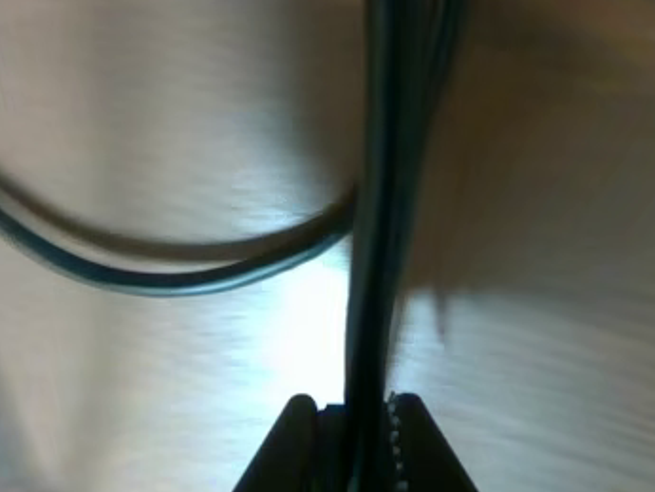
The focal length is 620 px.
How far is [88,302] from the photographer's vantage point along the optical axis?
13.6 centimetres

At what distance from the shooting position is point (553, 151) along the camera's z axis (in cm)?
10.3

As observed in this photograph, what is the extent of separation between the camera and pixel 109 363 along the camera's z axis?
5.58 inches

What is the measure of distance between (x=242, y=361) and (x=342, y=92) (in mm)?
62

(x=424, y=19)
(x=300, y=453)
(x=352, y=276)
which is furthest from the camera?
(x=352, y=276)

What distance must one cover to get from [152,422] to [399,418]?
82mm

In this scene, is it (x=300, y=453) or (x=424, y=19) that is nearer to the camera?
(x=300, y=453)

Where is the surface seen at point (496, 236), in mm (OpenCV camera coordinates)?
(31, -2, 111)

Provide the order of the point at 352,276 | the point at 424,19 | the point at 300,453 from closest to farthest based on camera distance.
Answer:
the point at 300,453, the point at 424,19, the point at 352,276

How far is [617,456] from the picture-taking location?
12.5 centimetres

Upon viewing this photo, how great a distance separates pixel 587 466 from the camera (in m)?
0.128

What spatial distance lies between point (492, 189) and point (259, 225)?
0.044 metres

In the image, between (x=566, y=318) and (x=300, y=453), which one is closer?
(x=300, y=453)

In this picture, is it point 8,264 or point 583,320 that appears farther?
point 8,264

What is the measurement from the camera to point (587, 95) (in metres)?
0.098

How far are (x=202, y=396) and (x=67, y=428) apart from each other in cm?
3.8

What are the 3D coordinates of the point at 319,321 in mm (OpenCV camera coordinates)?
(-1, 15, 126)

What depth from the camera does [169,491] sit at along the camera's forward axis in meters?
0.154

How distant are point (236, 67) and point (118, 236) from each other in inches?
1.73

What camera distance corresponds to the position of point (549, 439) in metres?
0.127

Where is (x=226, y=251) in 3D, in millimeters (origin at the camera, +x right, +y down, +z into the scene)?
(-20, 1, 124)

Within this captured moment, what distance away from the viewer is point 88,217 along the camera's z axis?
0.417 ft
